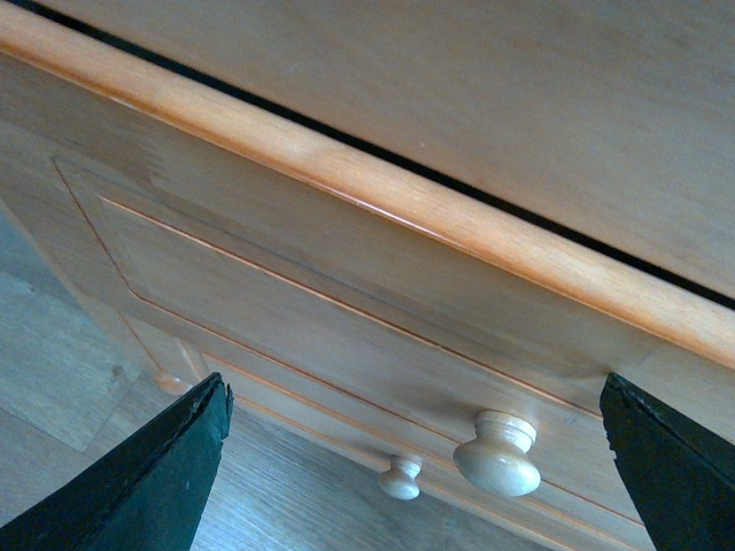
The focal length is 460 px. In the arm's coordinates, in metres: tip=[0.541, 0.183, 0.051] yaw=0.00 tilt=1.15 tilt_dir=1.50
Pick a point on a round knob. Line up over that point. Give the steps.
Round knob: pixel (496, 454)
Going straight down, the gripper lands at: (310, 548)
Gap right in the image: about 0.031 m
Gap up in the image: about -0.007 m, after correcting for the viewing angle (in raw pixels, the point is above the landing spot)
Image right, in the arm's axes = (cos(yaw), sin(yaw)) = (cos(0.00), sin(0.00)) = (1.000, 0.000)
Image up, in the arm's axes = (-sin(yaw), cos(yaw)) = (0.000, 1.000)
Move = gap right * image right + gap up * image up = 0.031 * (1.000, 0.000) + (-0.007) * (0.000, 1.000) = (0.031, -0.007) m
Goal = tip + move = (0.541, 0.183) + (0.031, -0.007) = (0.572, 0.176) m
Length of the move = sqrt(0.031^2 + (-0.007)^2) = 0.032 m
Lined up already (within 0.02 m)? 0.032 >= 0.02, so no
